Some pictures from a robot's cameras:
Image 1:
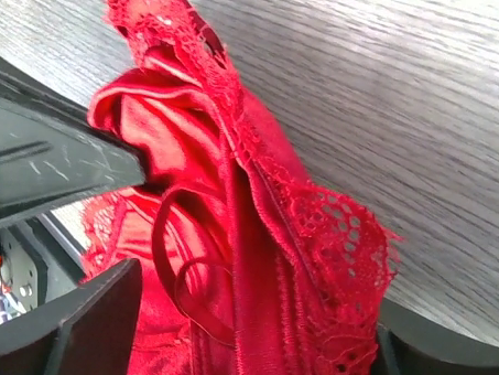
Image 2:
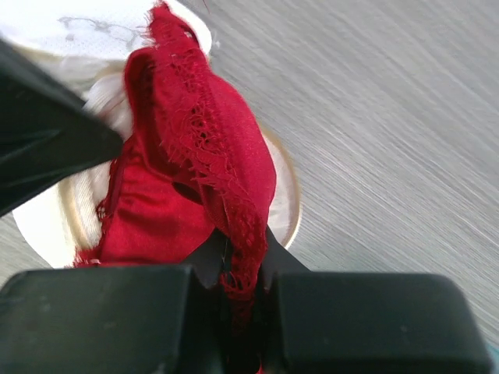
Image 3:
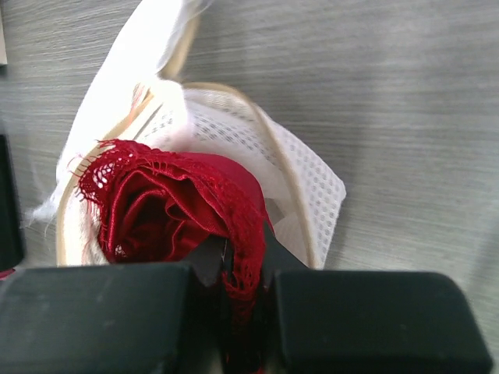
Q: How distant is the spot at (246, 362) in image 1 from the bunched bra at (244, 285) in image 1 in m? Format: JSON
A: {"estimate_m": 0.016}
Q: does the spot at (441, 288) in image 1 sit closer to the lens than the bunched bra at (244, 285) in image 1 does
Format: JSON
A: {"estimate": false}
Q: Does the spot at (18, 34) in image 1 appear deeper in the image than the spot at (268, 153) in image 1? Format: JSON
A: {"estimate": true}
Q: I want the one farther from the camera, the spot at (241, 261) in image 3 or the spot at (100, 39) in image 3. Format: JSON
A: {"estimate": "spot at (100, 39) in image 3"}
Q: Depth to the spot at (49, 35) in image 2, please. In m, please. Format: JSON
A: {"estimate_m": 0.246}
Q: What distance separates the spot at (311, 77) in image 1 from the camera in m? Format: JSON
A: {"estimate_m": 0.145}
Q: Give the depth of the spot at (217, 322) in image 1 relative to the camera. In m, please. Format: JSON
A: {"estimate_m": 0.120}
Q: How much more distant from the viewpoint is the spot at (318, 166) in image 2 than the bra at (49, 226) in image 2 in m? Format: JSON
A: {"estimate_m": 0.145}
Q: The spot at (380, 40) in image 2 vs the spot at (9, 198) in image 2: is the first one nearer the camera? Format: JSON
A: {"estimate": false}
